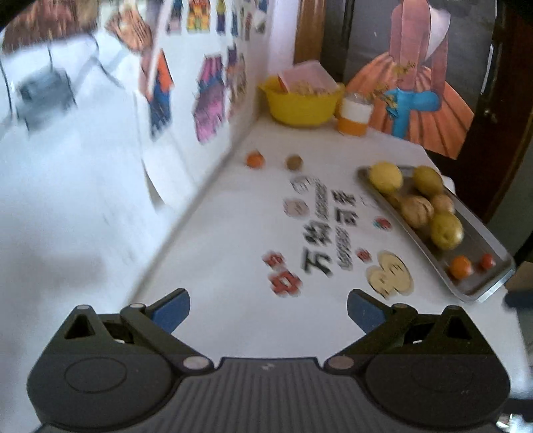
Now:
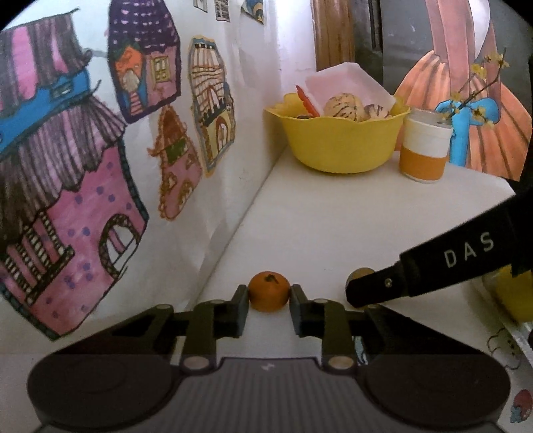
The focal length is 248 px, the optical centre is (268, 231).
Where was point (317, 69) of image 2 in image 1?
[293, 62]
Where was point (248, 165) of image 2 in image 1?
[246, 114]
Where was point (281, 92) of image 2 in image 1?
[267, 74]
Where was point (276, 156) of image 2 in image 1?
[260, 111]
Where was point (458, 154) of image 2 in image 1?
[398, 130]
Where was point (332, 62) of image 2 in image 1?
[304, 58]
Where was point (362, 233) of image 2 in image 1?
[302, 151]
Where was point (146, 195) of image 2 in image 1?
[223, 111]
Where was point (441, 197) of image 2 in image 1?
[358, 145]
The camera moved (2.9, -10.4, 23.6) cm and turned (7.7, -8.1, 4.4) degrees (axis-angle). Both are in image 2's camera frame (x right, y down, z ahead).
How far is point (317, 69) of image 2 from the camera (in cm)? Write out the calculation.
Same point in image 1: (293, 62)
Lens distortion: too large to triangulate
Estimated depth: about 38.0 cm
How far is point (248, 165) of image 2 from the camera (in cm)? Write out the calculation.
Same point in image 1: (246, 114)
Lens distortion: too large to triangulate
Estimated depth: about 26.9 cm
